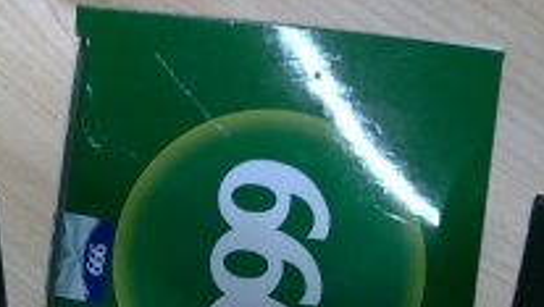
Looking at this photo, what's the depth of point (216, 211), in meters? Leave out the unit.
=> 0.10
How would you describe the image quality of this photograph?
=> The image is somewhat blurry and low in resolution, with a bright streak of glare.
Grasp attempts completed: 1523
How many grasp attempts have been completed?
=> A total of 1523 grasp attempts have been completed.
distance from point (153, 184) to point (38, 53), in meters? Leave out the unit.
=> 0.10
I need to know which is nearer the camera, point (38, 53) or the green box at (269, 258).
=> green box at (269, 258)
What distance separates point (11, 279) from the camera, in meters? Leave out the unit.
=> 0.17
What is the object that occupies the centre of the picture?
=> A green box
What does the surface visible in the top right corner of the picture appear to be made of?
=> Light-coloured wood
